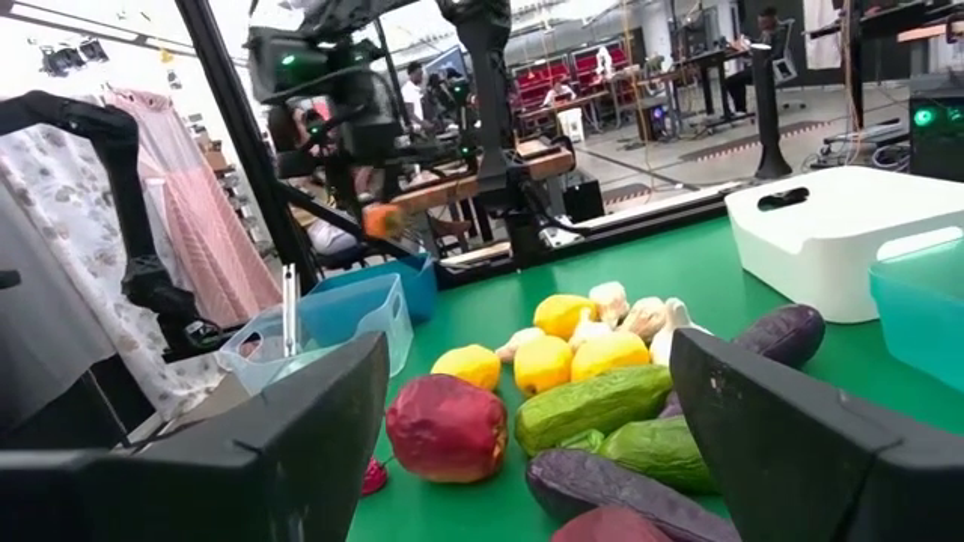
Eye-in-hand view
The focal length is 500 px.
How much up-down offset separates the red apple at pixel [446, 414] from the TCP's approach line in the tool frame? Round it. Spell it out.
Answer: Down: sixteen centimetres
The distance from the gripper fingertips to the garlic at pixel [607, 294] is what? Round it. Spell it out.
Answer: Forty-three centimetres
I'm the arm. In my wrist camera, how far is the cucumber at pixel [597, 404] above or below where I'm pointing? Round it. Spell it out.
Answer: Down: fifteen centimetres
Is the red apple at pixel [446, 414] leftward or rightward of the gripper?
Answer: Left
How far does the hand need to go straight ahead to be even with the cucumber at pixel [597, 404]? Round it. Spell it out.
Answer: Nineteen centimetres
How much does the wrist need to advance for the fingertips to be even with the teal bin at pixel [925, 307]? Round it. Spell it out.
Answer: Nineteen centimetres
Need the left-right offset of the teal bin at pixel [925, 307] wrt the fingertips. Round it. Spell it out.
Answer: Right: twenty-six centimetres
What's the sideways correction so the jaws line up with the cucumber at pixel [597, 404]? Round it. Spell it out.
Answer: Right: six centimetres
